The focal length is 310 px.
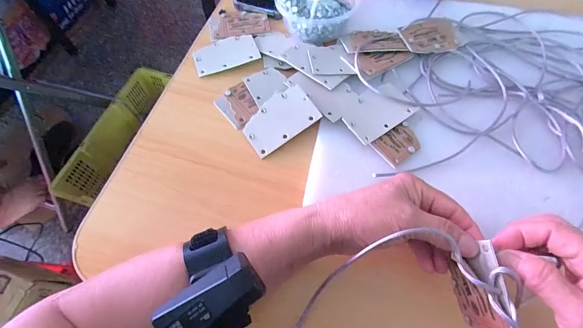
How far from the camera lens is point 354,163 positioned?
33.6 centimetres

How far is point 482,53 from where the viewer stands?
0.401m

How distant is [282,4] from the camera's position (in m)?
0.396

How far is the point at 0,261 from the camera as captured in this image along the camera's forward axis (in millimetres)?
517

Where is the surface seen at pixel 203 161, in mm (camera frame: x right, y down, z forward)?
(-100, -3, 349)

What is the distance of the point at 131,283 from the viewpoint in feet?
0.745

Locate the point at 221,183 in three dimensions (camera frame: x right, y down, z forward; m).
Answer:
(-0.077, 0.021, 0.339)

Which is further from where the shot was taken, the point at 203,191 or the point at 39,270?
the point at 39,270

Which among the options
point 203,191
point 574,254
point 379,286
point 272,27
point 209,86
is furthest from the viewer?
point 272,27

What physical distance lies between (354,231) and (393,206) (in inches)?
1.42

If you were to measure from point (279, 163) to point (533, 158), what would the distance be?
0.910 feet

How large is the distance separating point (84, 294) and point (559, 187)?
45.2cm

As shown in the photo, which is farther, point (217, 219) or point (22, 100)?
point (22, 100)

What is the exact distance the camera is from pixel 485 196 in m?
0.322

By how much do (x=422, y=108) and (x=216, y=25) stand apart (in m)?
0.307

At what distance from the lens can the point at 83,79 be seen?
1341mm

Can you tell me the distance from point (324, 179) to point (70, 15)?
153.3 centimetres

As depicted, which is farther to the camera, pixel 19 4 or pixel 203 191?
pixel 19 4

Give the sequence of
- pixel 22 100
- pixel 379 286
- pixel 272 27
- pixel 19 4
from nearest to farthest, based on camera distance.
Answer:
pixel 379 286
pixel 272 27
pixel 22 100
pixel 19 4

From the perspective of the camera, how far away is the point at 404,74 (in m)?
0.385

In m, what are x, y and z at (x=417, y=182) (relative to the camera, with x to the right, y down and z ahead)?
(0.102, 0.015, 0.250)

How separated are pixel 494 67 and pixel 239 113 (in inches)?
12.90

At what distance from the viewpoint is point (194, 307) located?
19.3 centimetres
